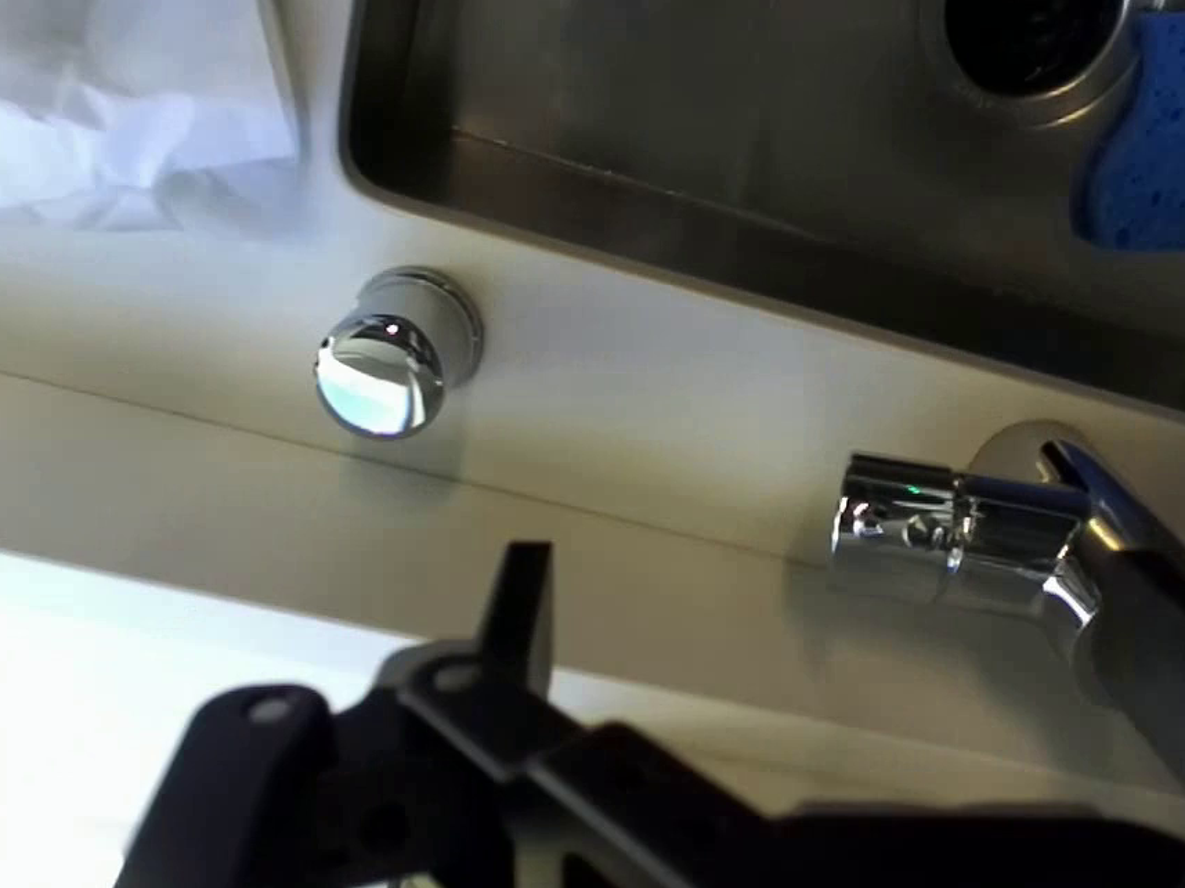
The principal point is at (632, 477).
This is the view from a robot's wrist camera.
[request] in camera coordinates (x forward, y right, z up), what is the position of the drain? use cm.
[reply] (48.5, 18.9, 21.8)
[request] Relative to the camera, where is the knob? Axes are x forward, y right, z up; units are cm.
[reply] (31.1, -7.1, 3.9)
